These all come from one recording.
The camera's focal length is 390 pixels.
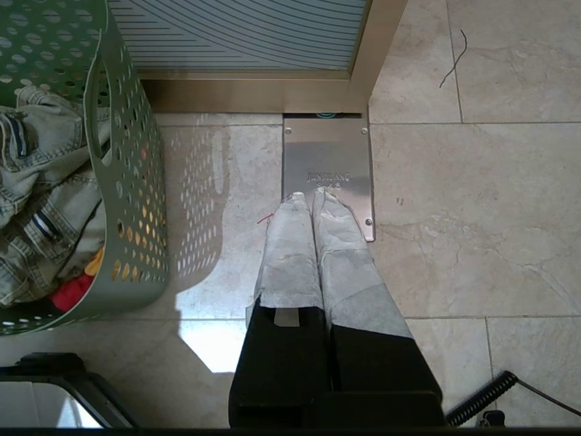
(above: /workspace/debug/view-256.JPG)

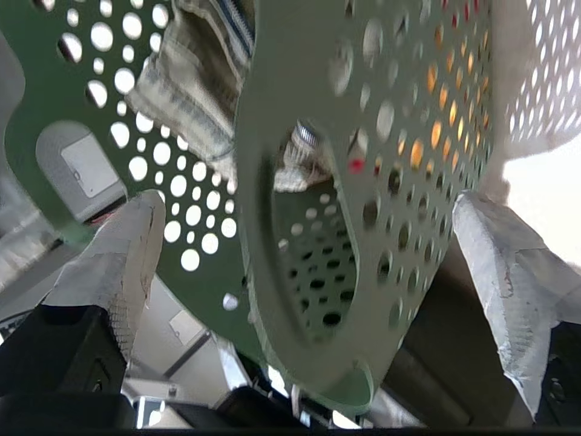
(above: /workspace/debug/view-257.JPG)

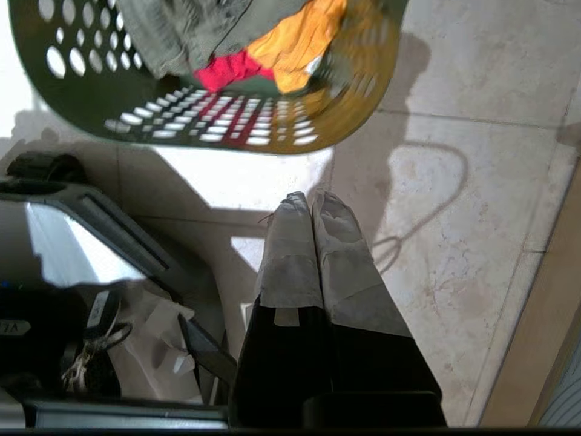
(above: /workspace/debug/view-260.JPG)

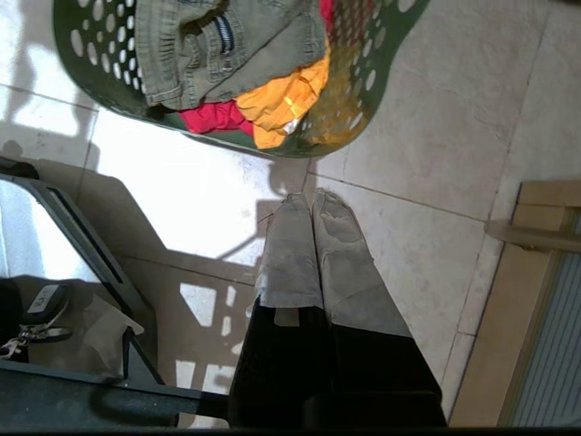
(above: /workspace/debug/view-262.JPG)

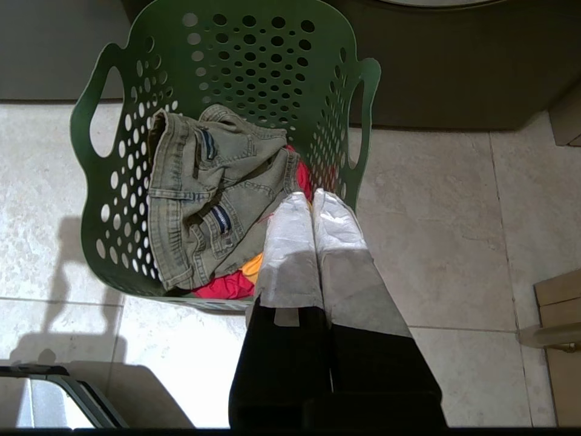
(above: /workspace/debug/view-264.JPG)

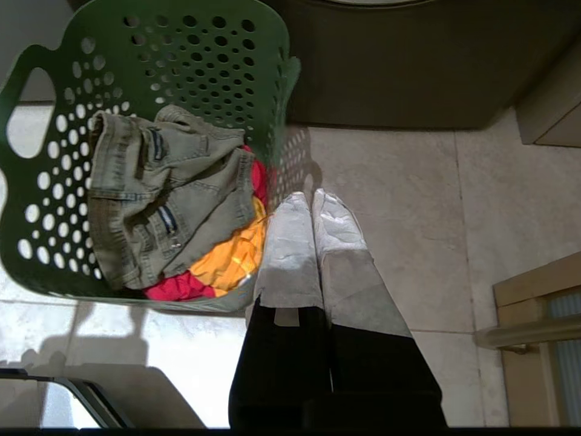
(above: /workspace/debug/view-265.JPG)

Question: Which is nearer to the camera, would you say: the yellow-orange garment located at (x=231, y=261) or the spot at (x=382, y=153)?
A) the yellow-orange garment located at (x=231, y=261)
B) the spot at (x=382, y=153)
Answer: A) the yellow-orange garment located at (x=231, y=261)

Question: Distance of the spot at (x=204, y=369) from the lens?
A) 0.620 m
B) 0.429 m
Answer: A) 0.620 m

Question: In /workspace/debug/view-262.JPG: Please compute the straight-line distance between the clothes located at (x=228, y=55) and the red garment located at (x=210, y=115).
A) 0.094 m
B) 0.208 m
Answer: A) 0.094 m

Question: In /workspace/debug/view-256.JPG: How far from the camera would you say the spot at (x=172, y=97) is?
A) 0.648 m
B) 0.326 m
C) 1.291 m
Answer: A) 0.648 m

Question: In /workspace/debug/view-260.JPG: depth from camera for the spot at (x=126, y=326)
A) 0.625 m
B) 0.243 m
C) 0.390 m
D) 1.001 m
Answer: C) 0.390 m

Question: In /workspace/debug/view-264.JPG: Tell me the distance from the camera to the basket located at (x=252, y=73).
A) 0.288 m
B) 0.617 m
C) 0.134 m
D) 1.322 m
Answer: B) 0.617 m

